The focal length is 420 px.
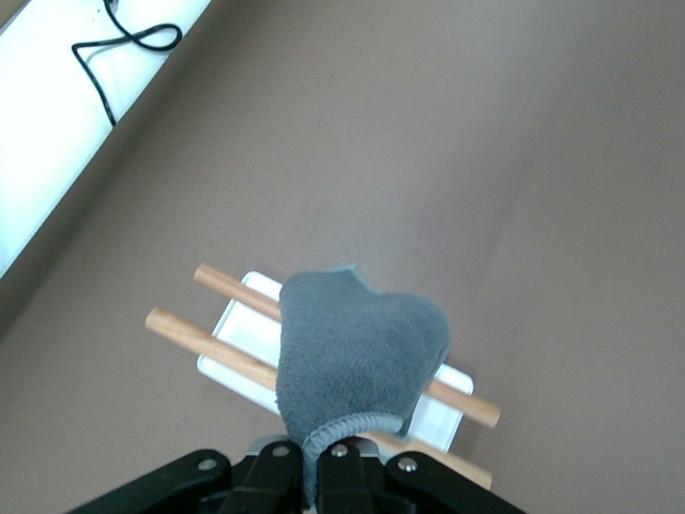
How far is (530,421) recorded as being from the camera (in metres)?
0.373

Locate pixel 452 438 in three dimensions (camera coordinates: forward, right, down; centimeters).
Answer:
(36.9, 9.5, 15.8)

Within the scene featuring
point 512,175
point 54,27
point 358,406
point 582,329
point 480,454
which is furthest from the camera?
point 54,27

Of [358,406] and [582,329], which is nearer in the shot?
[358,406]

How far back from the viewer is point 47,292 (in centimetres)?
41.9

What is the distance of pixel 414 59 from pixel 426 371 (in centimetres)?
41.1

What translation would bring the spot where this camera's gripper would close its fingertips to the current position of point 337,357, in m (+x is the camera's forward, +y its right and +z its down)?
(0.002, 0.007, -0.024)

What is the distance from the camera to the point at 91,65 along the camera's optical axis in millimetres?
489

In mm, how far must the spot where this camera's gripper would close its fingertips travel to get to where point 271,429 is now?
240

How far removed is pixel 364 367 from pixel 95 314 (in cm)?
35.8

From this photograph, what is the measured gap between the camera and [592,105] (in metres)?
0.454

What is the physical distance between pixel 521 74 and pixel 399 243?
0.247m

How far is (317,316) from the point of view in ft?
0.634

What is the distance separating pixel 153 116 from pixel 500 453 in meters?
0.499

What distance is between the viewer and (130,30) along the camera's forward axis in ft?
1.644

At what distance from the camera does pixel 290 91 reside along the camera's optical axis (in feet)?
1.540

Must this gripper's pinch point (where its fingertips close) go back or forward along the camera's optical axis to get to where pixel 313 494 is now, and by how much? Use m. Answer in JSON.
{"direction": "back", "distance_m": 0.041}

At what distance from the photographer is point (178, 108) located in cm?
46.8

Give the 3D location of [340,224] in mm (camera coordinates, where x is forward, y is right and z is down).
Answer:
(427, -5, -38)

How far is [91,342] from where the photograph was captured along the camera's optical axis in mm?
404

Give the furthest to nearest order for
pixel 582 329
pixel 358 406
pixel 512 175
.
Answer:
pixel 512 175
pixel 582 329
pixel 358 406

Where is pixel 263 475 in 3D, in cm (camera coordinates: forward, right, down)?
(10.4, -2.1, 5.4)

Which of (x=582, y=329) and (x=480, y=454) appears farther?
(x=582, y=329)

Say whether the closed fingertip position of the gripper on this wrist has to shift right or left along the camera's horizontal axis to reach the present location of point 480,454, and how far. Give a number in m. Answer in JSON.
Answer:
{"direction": "right", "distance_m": 0.130}

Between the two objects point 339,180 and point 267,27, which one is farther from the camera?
point 267,27

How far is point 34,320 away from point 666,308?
0.620 m

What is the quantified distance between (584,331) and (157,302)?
1.366 ft
